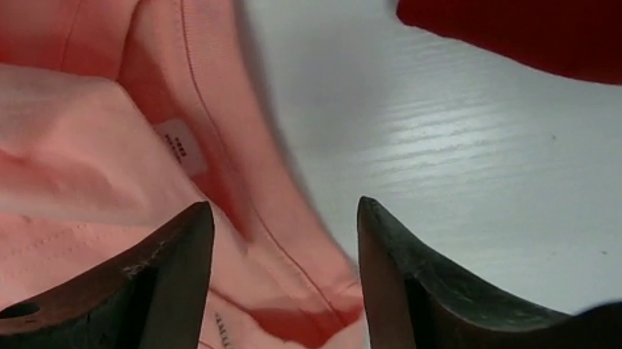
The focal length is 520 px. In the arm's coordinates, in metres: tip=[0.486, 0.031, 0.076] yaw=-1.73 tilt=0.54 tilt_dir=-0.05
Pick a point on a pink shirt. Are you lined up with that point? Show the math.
Pink shirt: pixel (68, 100)
Going straight down, the gripper lands at: (297, 158)
Error right in the image ≈ -0.068 m
Error up in the image ≈ 0.029 m
Image right, in the arm's axes = (cos(yaw), sin(yaw)) = (cos(-1.73), sin(-1.73)) = (-0.159, -0.987)
Image up, in the arm's axes = (-sin(yaw), cos(yaw)) = (0.987, -0.159)
Move = error right × image right + error up × image up = -0.068 × (-0.159, -0.987) + 0.029 × (0.987, -0.159) = (0.039, 0.063) m
Goal = tip + move = (0.486, 0.031) + (0.039, 0.063) = (0.525, 0.094) m
Distance to move = √(0.039² + 0.063²) = 0.074 m
Lined up (within 0.02 m)? 0.074 ≥ 0.02, so no
